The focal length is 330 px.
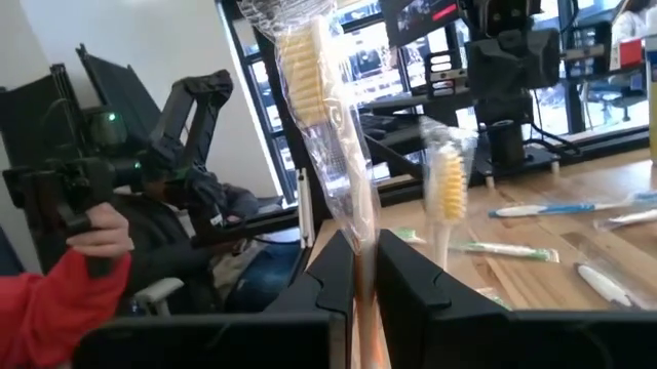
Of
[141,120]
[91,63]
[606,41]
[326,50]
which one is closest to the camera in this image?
[326,50]

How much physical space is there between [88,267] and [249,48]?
3.142m

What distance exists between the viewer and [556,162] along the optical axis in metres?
0.547

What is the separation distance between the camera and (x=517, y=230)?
0.410 meters

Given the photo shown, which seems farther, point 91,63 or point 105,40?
point 105,40

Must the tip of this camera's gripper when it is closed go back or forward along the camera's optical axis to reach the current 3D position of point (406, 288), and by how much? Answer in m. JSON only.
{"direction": "back", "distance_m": 0.042}

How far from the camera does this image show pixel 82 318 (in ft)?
1.601

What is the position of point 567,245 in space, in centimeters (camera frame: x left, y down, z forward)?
(-25.1, 6.7, 35.1)

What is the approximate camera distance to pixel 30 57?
2042mm

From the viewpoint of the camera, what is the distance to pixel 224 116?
3219mm

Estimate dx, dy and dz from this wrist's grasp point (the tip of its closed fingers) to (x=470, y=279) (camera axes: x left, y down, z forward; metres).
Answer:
(-0.133, 0.083, 0.235)

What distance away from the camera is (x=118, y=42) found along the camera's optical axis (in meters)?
2.589

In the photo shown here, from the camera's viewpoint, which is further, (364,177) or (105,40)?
(105,40)

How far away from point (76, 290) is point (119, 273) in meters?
0.058

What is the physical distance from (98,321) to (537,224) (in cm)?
64.3

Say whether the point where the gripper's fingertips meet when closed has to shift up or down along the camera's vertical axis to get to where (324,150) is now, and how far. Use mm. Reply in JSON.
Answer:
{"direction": "up", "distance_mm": 29}

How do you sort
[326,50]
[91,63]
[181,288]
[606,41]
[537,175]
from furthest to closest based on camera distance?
1. [91,63]
2. [181,288]
3. [537,175]
4. [606,41]
5. [326,50]

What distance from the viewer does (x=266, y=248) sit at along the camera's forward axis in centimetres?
122.8

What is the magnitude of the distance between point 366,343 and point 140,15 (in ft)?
11.637

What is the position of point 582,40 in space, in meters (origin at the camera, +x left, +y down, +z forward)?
(-0.262, -0.150, 0.344)

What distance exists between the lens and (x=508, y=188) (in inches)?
21.39

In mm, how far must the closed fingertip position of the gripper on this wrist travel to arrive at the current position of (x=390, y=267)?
32

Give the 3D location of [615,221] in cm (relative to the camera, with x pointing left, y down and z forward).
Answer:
(-31.5, 4.4, 36.5)

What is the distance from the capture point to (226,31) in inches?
121.00

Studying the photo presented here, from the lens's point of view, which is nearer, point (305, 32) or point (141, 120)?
point (305, 32)

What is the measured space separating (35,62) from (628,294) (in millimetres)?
2894

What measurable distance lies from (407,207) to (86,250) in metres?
0.487
